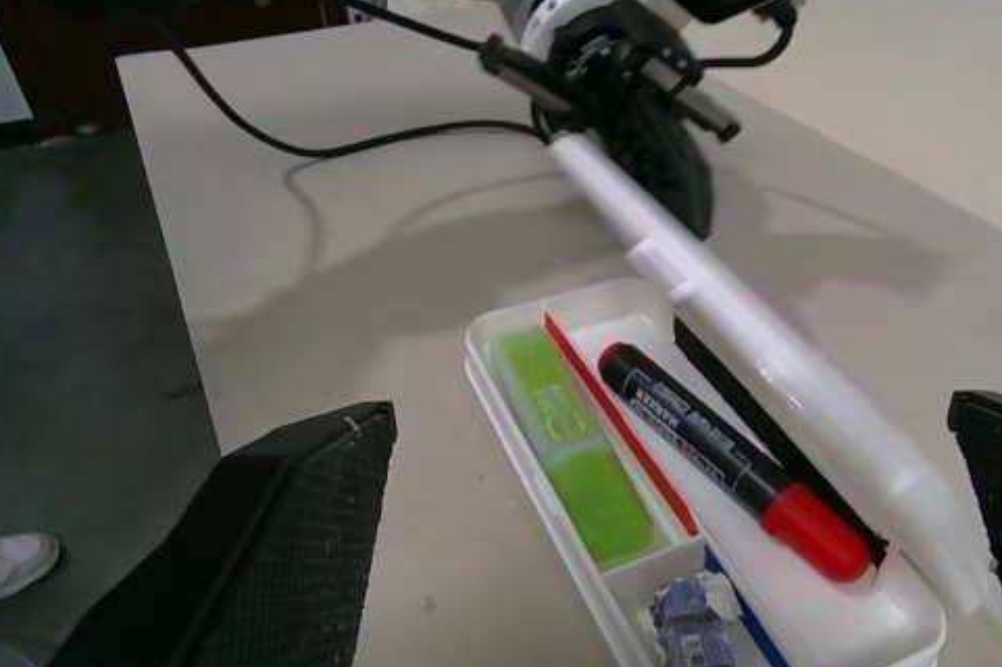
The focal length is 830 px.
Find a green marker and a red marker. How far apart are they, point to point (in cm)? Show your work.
Green marker: pixel (534, 380), depth ≈ 30.7 cm
Red marker: pixel (780, 503), depth ≈ 25.5 cm
Offset across the image ≈ 8.9 cm
Depth offset = 30.7 - 25.5 = 5.2 cm
Distance = √(offset across the image² + depth offset²) = √(8.9² + 5.2²) = 10.3 cm
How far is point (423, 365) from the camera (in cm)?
34.6
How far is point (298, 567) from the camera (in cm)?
7.2
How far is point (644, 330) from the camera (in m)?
0.34
